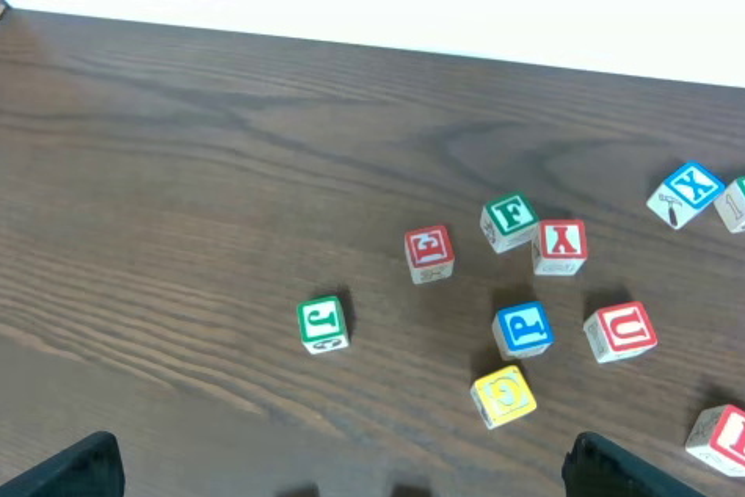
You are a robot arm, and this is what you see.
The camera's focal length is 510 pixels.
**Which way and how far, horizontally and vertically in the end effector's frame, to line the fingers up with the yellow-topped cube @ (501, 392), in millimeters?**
Move the gripper 103 mm right and 134 mm down.

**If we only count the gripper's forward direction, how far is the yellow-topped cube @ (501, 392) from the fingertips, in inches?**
Estimated 7.5 in.

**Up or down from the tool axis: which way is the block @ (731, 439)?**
To aim directly at the block @ (731, 439), the end effector must shift, in its own frame, down.

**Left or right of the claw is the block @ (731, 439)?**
From what I can see, right.

